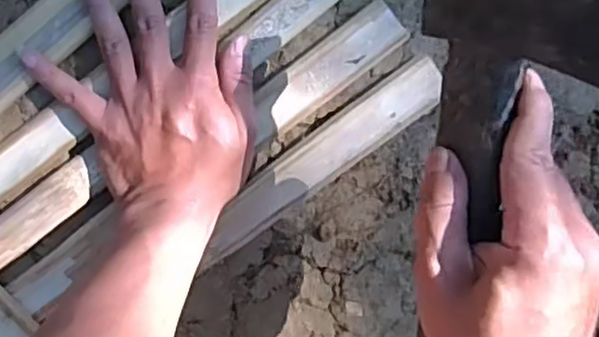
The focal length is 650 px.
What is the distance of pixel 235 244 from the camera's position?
0.463 meters

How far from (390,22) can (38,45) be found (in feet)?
0.767

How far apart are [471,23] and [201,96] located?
0.159m

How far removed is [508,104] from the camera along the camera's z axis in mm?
334

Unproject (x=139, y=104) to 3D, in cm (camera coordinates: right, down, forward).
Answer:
(-10.0, -4.0, 39.4)

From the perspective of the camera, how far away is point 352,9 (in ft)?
1.484

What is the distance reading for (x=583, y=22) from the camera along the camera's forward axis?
29.7 centimetres

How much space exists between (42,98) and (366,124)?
0.225 m

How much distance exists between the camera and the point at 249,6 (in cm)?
42.4

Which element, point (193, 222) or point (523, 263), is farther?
point (193, 222)

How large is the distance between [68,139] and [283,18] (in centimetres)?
16.7

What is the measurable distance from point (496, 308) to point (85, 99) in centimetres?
25.8

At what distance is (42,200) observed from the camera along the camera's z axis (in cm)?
42.1

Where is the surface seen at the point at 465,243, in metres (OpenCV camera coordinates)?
(0.076, 0.034, 0.337)

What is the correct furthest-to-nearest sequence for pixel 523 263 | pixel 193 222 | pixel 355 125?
pixel 355 125, pixel 193 222, pixel 523 263

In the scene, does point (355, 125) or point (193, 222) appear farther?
point (355, 125)

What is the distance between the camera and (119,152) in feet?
1.308

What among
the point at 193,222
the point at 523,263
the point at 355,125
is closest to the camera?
the point at 523,263

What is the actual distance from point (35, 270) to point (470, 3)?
324 millimetres

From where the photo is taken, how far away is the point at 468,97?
1.118ft

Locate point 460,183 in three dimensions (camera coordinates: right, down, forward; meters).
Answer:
(0.076, 0.006, 0.343)

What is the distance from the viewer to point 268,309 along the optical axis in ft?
1.618
